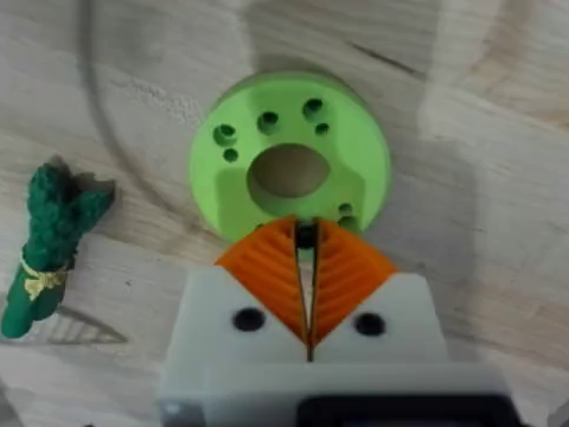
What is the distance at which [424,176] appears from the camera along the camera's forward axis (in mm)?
207

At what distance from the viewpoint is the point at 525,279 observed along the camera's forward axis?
24.0cm

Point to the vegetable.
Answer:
[45, 256]

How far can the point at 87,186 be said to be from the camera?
21.7cm

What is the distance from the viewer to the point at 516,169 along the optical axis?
0.204 m

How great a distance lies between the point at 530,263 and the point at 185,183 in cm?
18.9

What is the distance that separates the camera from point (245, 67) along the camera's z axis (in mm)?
183

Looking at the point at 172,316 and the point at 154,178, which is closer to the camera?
the point at 154,178

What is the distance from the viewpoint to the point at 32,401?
1.041 ft

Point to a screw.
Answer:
(302, 237)

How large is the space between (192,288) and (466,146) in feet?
0.451

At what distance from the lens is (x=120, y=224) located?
0.230m

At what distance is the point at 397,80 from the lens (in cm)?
18.3

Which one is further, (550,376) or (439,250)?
(550,376)

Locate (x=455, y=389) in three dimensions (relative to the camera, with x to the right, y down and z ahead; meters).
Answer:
(0.044, 0.045, 0.110)

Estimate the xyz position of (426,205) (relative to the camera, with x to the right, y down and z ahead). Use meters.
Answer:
(0.072, -0.004, 0.217)

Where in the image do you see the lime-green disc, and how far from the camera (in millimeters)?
(292, 160), 203 millimeters

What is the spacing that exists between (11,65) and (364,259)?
0.169 meters

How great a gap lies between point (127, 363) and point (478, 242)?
232mm

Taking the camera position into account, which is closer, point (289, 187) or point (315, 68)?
point (315, 68)
